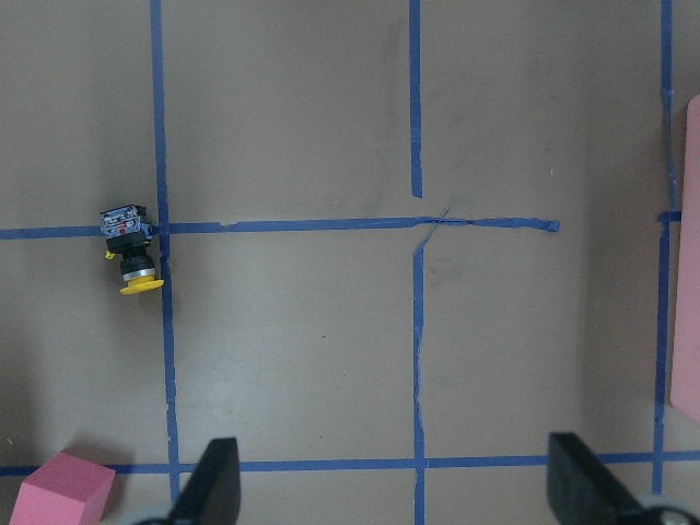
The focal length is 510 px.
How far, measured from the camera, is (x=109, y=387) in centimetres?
49.8

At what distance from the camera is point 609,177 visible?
0.483m

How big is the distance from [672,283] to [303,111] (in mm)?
391

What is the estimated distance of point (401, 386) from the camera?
0.497 m

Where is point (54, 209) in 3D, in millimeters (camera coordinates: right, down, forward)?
(-286, -53, 487)

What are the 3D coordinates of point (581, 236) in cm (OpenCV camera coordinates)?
(22.0, -2.6, 48.7)

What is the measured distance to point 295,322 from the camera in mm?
493

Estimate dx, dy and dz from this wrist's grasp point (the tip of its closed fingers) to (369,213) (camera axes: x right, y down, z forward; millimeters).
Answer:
(5, -106, 325)

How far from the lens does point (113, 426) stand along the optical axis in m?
0.501

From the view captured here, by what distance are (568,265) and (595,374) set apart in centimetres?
11.1

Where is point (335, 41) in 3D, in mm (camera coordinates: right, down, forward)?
(-15, -209, 474)

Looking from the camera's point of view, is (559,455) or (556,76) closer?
(559,455)

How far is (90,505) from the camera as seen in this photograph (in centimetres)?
45.8

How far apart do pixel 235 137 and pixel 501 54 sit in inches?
10.29

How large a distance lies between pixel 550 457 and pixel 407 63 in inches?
16.16

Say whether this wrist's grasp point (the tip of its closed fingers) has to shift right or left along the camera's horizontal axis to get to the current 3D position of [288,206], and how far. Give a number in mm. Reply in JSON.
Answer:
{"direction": "left", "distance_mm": 73}

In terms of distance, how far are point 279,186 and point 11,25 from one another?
0.293 metres

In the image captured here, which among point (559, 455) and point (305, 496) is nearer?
point (559, 455)

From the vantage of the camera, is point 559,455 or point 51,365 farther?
point 51,365

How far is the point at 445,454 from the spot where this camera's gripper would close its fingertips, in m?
0.374

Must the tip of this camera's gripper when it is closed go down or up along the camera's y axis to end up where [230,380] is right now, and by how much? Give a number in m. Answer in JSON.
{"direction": "down", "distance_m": 0.056}

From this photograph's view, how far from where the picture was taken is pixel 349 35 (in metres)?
0.474

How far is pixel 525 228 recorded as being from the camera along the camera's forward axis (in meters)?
0.486

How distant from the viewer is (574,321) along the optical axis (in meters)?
0.492

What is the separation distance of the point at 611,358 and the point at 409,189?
0.257 meters
